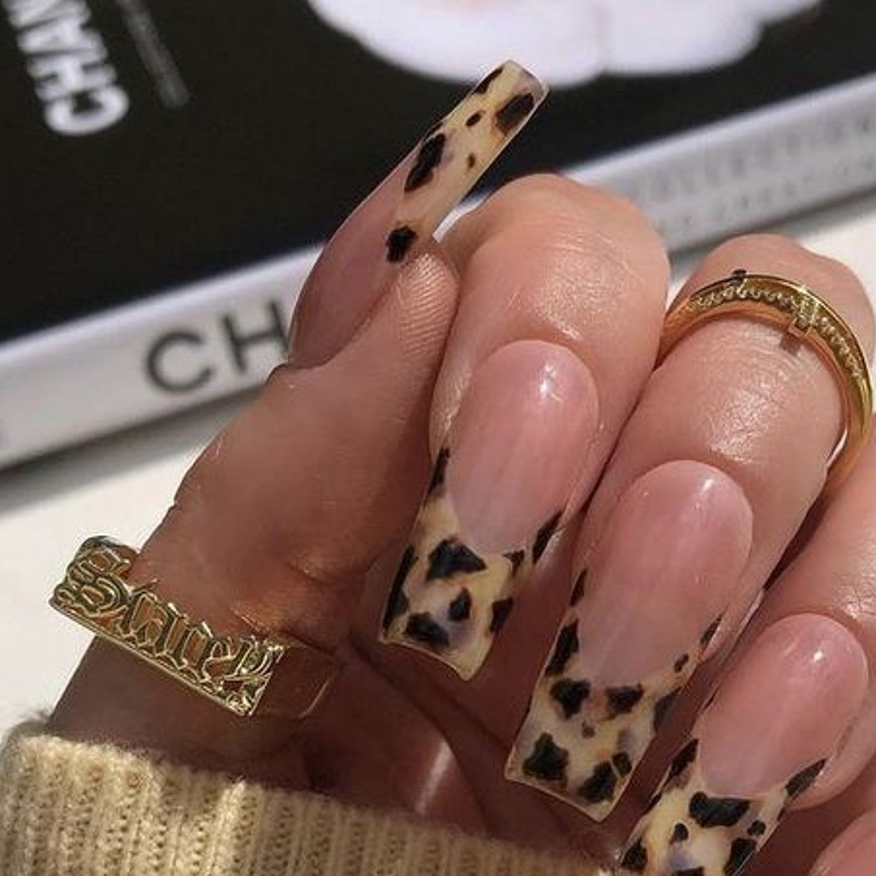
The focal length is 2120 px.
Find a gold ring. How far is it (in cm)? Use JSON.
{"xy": [188, 639], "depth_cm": 19.1}
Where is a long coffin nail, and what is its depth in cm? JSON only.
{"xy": [633, 631], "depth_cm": 17.9}
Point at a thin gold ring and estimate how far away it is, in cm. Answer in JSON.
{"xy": [799, 327], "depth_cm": 19.3}
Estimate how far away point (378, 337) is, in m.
0.188
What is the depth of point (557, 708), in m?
0.182
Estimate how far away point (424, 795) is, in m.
0.225
